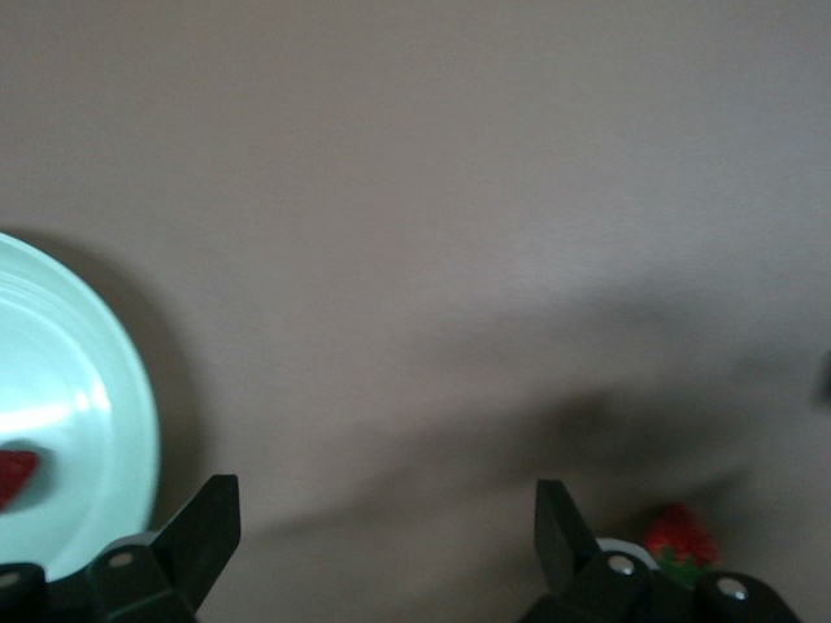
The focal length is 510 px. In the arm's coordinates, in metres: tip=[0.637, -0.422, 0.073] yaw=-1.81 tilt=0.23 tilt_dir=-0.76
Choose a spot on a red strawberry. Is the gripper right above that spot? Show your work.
Red strawberry: at (18, 464)
Spot straight below the gripper: (380, 465)
Offset right in the image ≈ -0.151 m
Offset up in the image ≈ 0.008 m
Image right, in the arm's axes = (cos(yaw), sin(yaw)) = (cos(-1.81), sin(-1.81)) = (-0.237, -0.972)
Image up, in the arm's axes = (-sin(yaw), cos(yaw)) = (0.972, -0.237)
Move = offset right · image right + offset up · image up = -0.151 · (-0.237, -0.972) + 0.008 · (0.972, -0.237) = (0.044, 0.145) m
New position = tip + move = (0.637, -0.422) + (0.044, 0.145) = (0.681, -0.277) m
Length of the move = √(0.044² + 0.145²) = 0.152 m
Lined up (within 0.02 m)? 0.152 ≥ 0.02, so no
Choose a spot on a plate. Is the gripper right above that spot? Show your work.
Plate: at (75, 396)
Spot straight below the gripper: (380, 465)
Offset right in the image ≈ -0.135 m
Offset up in the image ≈ 0.036 m
Image right, in the arm's axes = (cos(yaw), sin(yaw)) = (cos(-1.81), sin(-1.81)) = (-0.237, -0.972)
Image up, in the arm's axes = (-sin(yaw), cos(yaw)) = (0.972, -0.237)
Move = offset right · image right + offset up · image up = -0.135 · (-0.237, -0.972) + 0.036 · (0.972, -0.237) = (0.067, 0.123) m
New position = tip + move = (0.637, -0.422) + (0.067, 0.123) = (0.704, -0.299) m
Length of the move = √(0.067² + 0.123²) = 0.140 m
Lined up (within 0.02 m)? 0.140 ≥ 0.02, so no
